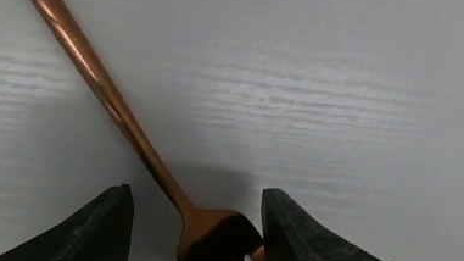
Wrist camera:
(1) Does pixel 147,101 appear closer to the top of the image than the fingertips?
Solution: yes
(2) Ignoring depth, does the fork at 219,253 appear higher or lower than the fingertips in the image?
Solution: lower
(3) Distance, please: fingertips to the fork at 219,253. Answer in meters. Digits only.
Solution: 0.019
